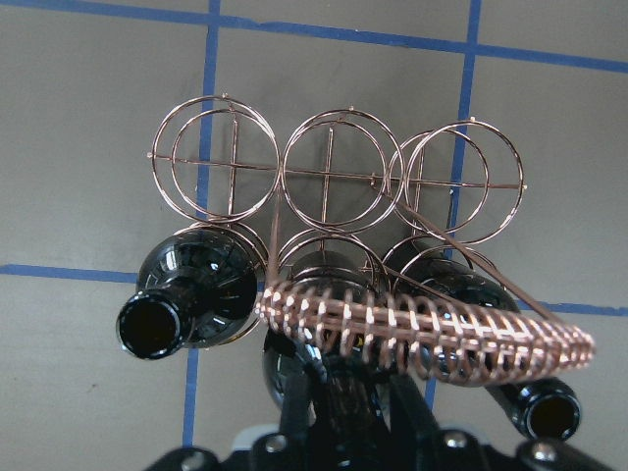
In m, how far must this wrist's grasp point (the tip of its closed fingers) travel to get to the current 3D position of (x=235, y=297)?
0.115

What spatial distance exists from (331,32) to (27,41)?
0.870 ft

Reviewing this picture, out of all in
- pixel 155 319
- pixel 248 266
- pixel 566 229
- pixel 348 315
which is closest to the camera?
pixel 348 315

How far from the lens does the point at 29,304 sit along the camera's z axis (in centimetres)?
42.1

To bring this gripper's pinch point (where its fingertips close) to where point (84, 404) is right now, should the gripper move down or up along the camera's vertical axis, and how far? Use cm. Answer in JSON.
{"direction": "down", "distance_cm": 10.6}

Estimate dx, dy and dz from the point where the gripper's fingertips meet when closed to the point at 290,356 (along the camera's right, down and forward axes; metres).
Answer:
(-0.024, -0.005, 0.040)

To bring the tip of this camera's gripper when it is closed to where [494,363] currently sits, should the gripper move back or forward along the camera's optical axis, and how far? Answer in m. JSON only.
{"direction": "back", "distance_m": 0.046}

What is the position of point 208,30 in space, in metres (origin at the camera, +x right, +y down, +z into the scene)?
(-0.098, -0.178, 0.400)

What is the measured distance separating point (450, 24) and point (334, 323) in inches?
15.20

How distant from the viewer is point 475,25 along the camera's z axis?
0.414 m

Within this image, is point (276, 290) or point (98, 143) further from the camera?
point (98, 143)

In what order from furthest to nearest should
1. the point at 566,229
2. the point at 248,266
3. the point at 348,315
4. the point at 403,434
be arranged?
the point at 566,229 > the point at 248,266 > the point at 403,434 > the point at 348,315

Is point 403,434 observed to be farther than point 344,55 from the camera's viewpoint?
No

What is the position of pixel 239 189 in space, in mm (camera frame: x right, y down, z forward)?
(-74, -39, 418)

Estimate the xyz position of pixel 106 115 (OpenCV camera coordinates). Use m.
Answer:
(-0.190, -0.105, 0.404)

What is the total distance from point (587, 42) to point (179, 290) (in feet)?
1.433

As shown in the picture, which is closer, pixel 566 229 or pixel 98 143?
pixel 98 143

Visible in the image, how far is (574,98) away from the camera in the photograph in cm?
42.7

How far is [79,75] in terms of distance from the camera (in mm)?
398

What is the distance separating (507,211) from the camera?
17.14 inches

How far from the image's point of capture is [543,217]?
440mm

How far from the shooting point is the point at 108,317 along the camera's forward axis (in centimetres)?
42.7

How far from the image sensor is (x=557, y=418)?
0.189 m

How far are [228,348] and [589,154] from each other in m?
0.395

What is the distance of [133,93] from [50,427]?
1.078 ft

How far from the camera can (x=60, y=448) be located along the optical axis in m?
0.440

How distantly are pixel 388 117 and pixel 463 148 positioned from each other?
7.7 cm
